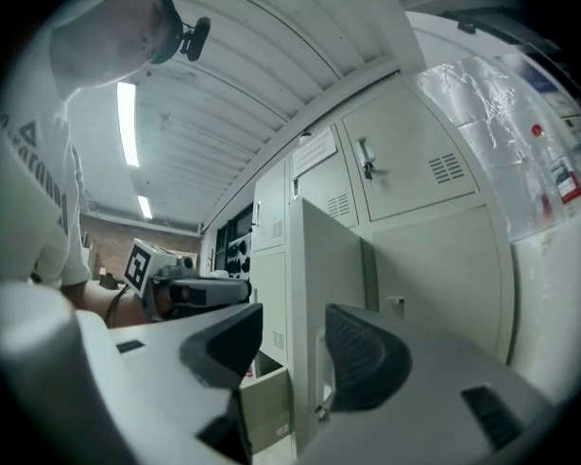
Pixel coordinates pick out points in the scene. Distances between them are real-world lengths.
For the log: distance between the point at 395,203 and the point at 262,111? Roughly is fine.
~68 inches.
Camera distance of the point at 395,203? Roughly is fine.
~11 inches.
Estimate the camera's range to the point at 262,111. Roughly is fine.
~51 inches.
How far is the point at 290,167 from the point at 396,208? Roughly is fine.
~19 inches.
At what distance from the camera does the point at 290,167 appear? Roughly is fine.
~25 inches.
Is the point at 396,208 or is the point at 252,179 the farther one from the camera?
The point at 252,179.
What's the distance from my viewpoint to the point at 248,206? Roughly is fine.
~113 inches.
